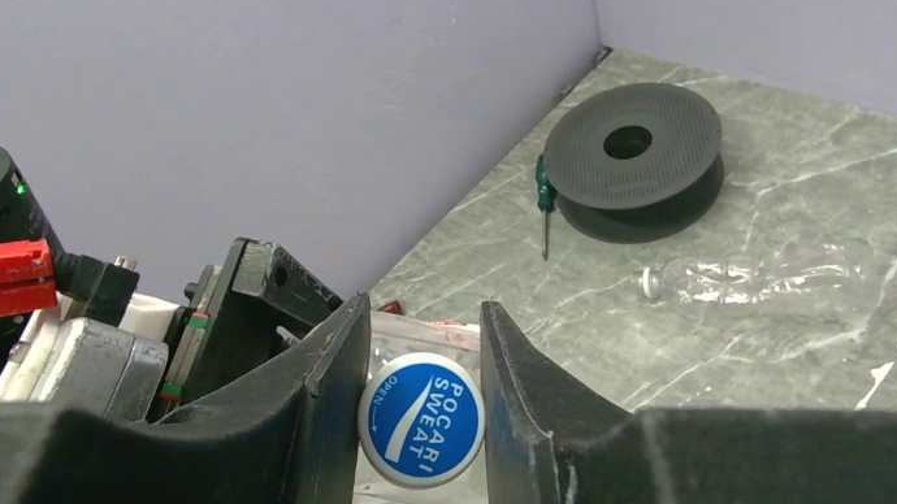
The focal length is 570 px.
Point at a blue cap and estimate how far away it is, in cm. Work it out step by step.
Pixel: (419, 416)
Endpoints: (421, 353), (421, 487)
Size in pixels = 487 - 353 = 134 px
True size: about 2.7 cm
Distance = focal length * true size / size in pixels = 570 * 2.7 / 134 = 11.5 cm
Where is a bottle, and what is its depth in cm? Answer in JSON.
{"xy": [814, 276], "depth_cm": 54.2}
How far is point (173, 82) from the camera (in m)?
0.533
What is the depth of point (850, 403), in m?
0.470
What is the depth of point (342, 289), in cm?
75.8
